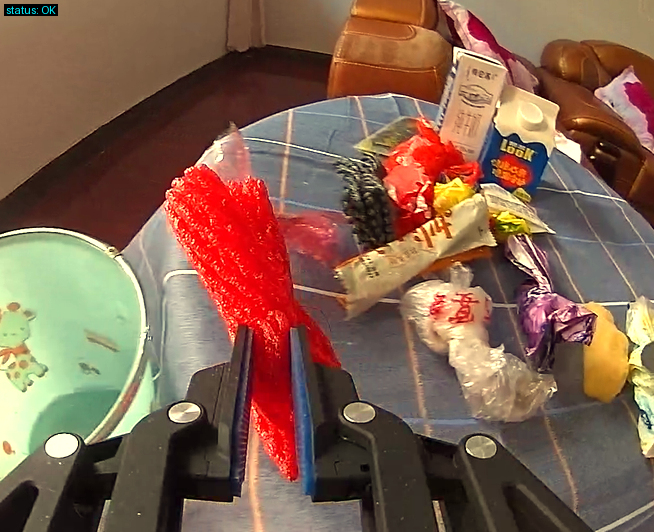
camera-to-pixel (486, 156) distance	0.403 m.
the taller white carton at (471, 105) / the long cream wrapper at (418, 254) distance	0.222 m.
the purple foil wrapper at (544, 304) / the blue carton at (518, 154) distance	0.229 m.
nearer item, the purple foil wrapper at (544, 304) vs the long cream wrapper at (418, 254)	The purple foil wrapper.
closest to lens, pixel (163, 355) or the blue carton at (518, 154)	Pixel (163, 355).
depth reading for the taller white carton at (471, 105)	0.383 m.
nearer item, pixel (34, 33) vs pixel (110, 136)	Pixel (34, 33).
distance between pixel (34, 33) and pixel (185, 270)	1.271 m.
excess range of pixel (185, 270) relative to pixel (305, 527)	0.094 m.
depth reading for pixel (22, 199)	1.061 m.
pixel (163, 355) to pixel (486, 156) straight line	0.373 m.
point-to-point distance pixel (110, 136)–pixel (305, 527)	1.718 m.
